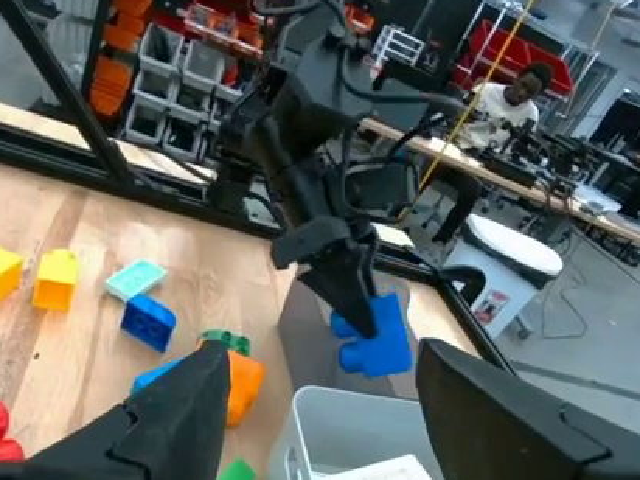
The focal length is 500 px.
I'm curious how wide the blue brick @ (148, 319) is. Round it.
5 centimeters
Could you estimate how far the blue brick @ (148, 319) is from the camera? Round it.
44 centimeters
